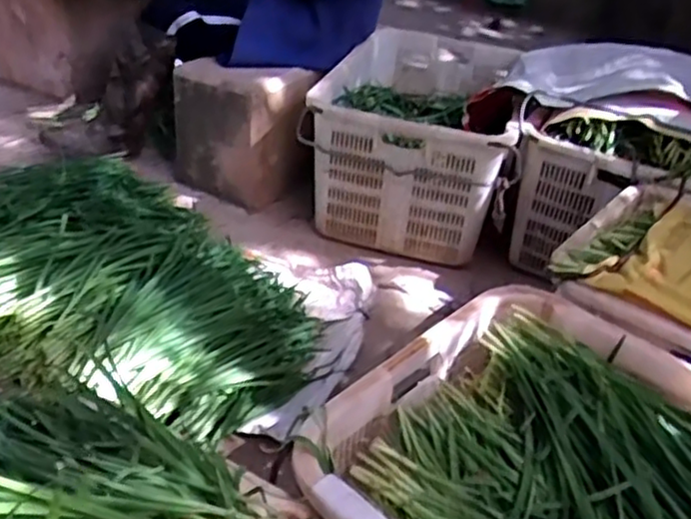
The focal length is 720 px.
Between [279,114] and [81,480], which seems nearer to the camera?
[81,480]

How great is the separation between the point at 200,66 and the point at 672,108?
1.034 meters

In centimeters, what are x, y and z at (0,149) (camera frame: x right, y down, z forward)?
(-90.0, -28.8, 186.6)

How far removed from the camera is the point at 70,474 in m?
0.590

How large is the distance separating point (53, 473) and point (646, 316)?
77.4cm

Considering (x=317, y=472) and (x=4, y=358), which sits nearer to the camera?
(x=317, y=472)

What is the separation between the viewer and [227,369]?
1.203 meters

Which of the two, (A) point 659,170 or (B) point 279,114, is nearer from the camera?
(A) point 659,170

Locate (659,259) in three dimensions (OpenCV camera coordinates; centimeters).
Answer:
(45.8, -0.1, 104.4)

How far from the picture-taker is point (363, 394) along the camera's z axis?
826mm

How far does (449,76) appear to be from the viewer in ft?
6.516

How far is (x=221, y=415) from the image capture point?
1189 millimetres

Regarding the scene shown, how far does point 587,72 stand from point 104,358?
1.217m

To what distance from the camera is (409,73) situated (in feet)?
6.765

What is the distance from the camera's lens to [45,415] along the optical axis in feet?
2.364

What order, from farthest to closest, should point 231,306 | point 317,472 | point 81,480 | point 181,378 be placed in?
point 231,306, point 181,378, point 317,472, point 81,480

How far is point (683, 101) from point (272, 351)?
3.131 feet

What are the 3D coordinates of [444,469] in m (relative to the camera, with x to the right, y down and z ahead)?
(0.108, 0.229, 0.780)

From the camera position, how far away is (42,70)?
2.100 m

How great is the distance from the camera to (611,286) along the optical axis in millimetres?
1004

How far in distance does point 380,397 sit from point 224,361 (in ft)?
1.471

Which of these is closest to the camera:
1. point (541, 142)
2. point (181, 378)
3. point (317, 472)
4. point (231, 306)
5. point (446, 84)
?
point (317, 472)

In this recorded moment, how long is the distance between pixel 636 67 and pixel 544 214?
35.7 cm
